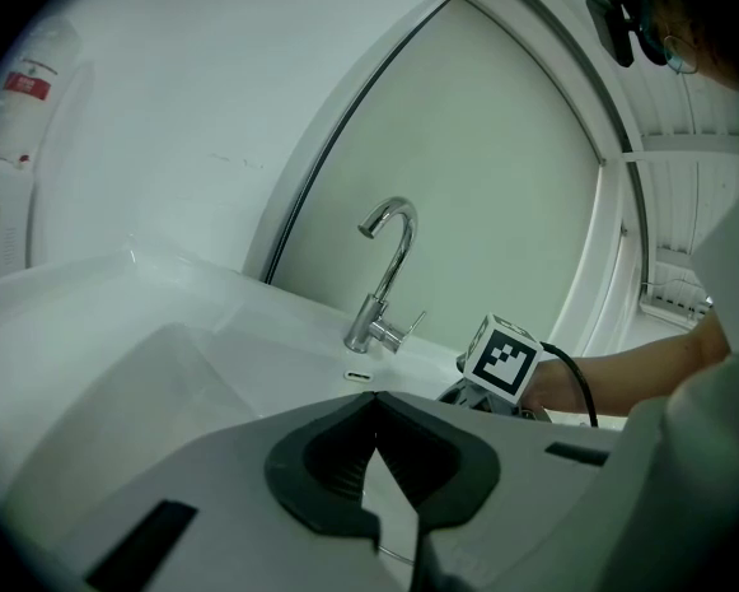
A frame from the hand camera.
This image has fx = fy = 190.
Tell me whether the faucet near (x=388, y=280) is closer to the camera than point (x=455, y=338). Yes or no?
Yes

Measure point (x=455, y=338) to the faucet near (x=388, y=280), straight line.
46.9cm

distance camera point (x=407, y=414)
7.5cm

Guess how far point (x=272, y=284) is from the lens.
47.7cm

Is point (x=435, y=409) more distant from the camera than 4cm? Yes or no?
Yes

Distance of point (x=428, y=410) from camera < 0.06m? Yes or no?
No

